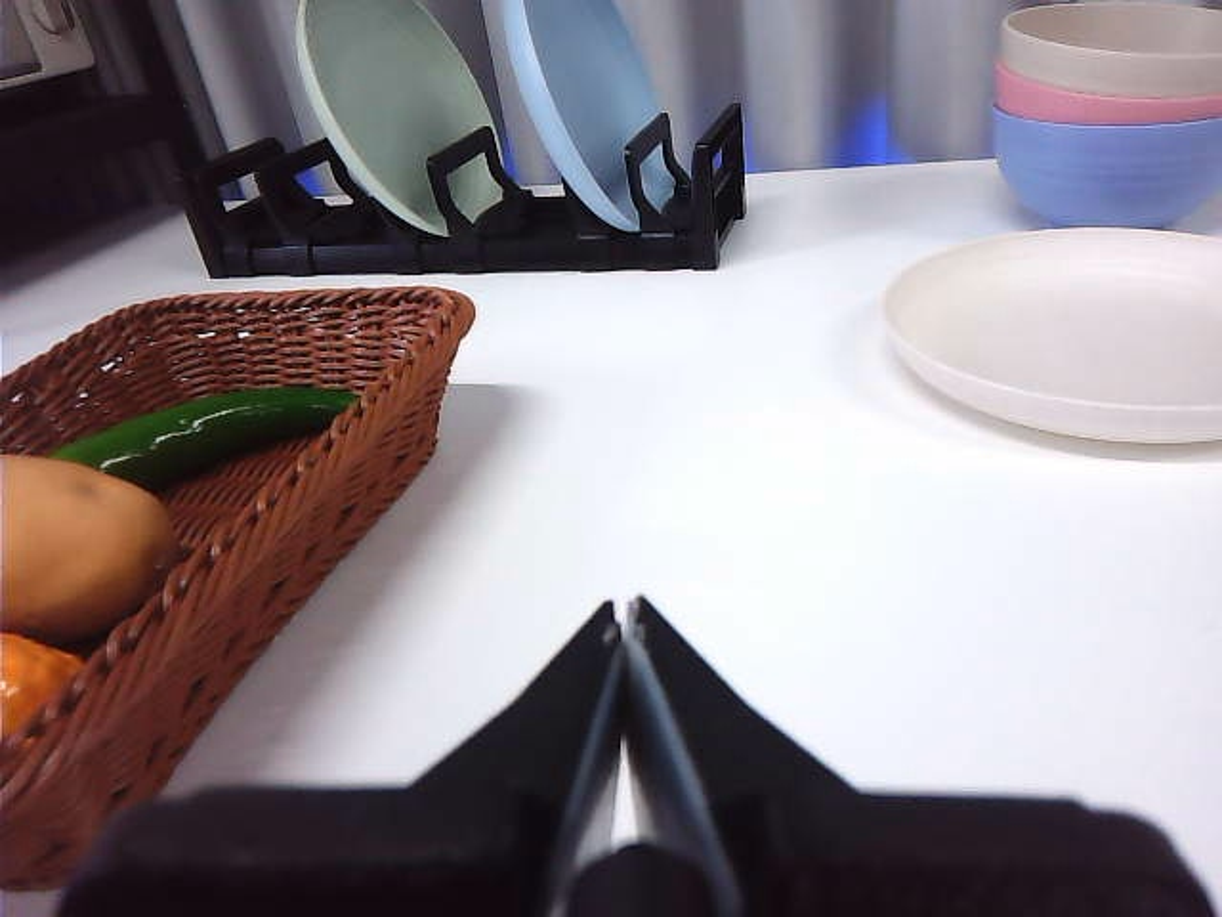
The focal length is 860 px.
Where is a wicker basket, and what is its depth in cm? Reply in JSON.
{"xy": [270, 520], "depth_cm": 25.3}
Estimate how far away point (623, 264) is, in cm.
58.3
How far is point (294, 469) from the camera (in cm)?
27.1
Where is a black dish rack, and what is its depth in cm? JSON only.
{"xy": [287, 230], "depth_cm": 65.2}
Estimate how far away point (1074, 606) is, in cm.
27.1
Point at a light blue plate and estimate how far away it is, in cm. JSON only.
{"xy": [579, 67], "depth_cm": 59.6}
